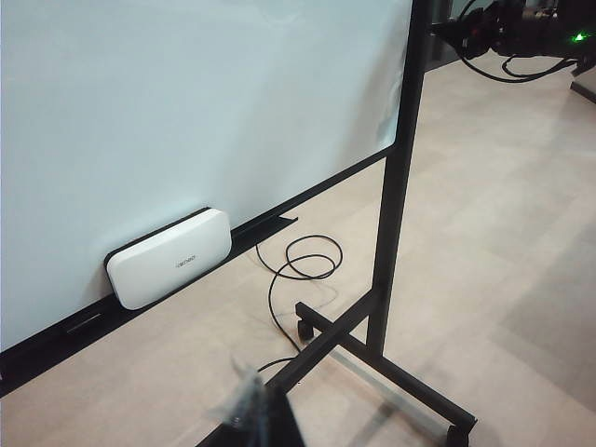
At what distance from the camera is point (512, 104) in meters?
2.77

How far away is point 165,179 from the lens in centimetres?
40.5

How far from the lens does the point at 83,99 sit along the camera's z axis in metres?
0.33

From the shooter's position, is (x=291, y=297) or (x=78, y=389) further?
(x=291, y=297)

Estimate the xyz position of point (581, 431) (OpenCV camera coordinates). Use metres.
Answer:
(0.635, 0.478, 0.970)

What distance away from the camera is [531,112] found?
2.65m

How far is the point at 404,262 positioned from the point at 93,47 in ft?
4.28

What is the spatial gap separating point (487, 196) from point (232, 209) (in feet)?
5.32

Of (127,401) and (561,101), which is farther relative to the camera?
(561,101)

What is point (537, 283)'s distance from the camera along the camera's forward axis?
1383 mm

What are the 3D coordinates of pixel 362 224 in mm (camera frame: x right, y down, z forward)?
(227, 2, 1686)

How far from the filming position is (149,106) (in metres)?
0.37

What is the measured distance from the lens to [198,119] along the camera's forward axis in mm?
408

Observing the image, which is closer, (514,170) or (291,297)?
(291,297)

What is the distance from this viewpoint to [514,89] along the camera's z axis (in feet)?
9.92

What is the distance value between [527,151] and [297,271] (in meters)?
1.50

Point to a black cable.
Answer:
[299, 271]

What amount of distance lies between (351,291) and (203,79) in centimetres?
106.6
